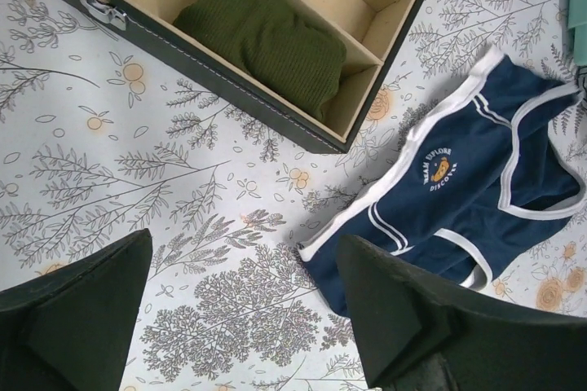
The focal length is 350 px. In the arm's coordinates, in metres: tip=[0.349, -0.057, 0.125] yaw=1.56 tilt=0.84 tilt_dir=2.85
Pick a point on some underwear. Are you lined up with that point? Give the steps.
Underwear: at (479, 191)
Where the gripper would land if it went straight down: (200, 213)
Error right in the image ≈ 0.245 m
Error up in the image ≈ 0.015 m
Image right, in the arm's axes = (cos(yaw), sin(yaw)) = (cos(1.56), sin(1.56)) = (0.011, 1.000)
Image up, in the arm's axes = (-sin(yaw), cos(yaw)) = (-1.000, 0.011)
Move = error right × image right + error up × image up = 0.245 × (0.011, 1.000) + 0.015 × (-1.000, 0.011) = (-0.012, 0.245) m
New position = tip + move = (0.349, -0.057) + (-0.012, 0.245) = (0.337, 0.188) m
Length of the move = √((-0.012)² + 0.245²) = 0.245 m
Lined up (within 0.02 m)? 0.245 ≥ 0.02, so no
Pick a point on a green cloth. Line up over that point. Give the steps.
Green cloth: at (253, 30)
Where the gripper would land if it went straight down: (200, 213)
Error right in the image ≈ 0.020 m
Error up in the image ≈ 0.109 m
Image right, in the arm's axes = (cos(yaw), sin(yaw)) = (cos(1.56), sin(1.56)) = (0.011, 1.000)
Image up, in the arm's axes = (-sin(yaw), cos(yaw)) = (-1.000, 0.011)
Move = error right × image right + error up × image up = 0.020 × (0.011, 1.000) + 0.109 × (-1.000, 0.011) = (-0.109, 0.021) m
New position = tip + move = (0.349, -0.057) + (-0.109, 0.021) = (0.240, -0.036) m
Length of the move = √((-0.109)² + 0.021²) = 0.111 m
Already lined up (within 0.02 m)? 0.111 ≥ 0.02, so no
